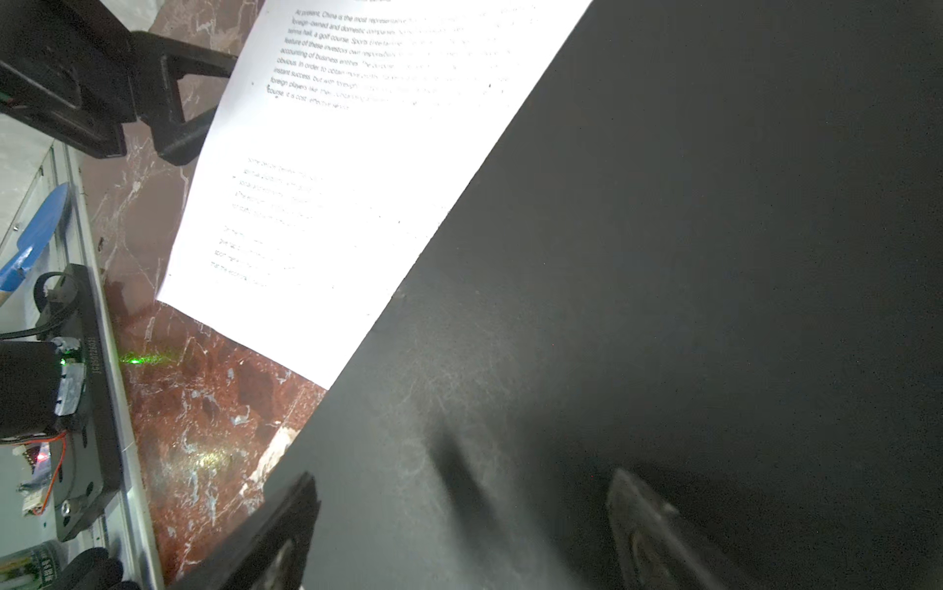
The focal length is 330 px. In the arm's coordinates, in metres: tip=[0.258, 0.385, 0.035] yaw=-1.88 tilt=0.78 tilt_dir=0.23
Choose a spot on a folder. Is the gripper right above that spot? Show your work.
Folder: at (715, 256)
Where the gripper would land: (485, 466)
Error right in the picture: about 0.070 m
Error up in the picture: about 0.059 m
Picture right, in the arm's axes = (cos(yaw), sin(yaw)) = (cos(-1.88), sin(-1.88)) = (-0.304, -0.953)
Picture up, in the arm's axes = (-sin(yaw), cos(yaw)) = (0.953, -0.304)
Move = error right * picture right + error up * picture up = 0.070 * (-0.304, -0.953) + 0.059 * (0.953, -0.304) = (0.035, -0.085) m
New position = tip + move = (0.258, 0.385) + (0.035, -0.085) = (0.293, 0.300) m
Length of the move = sqrt(0.035^2 + (-0.085)^2) = 0.092 m
Lined up (within 0.02 m)? 0.092 >= 0.02, so no
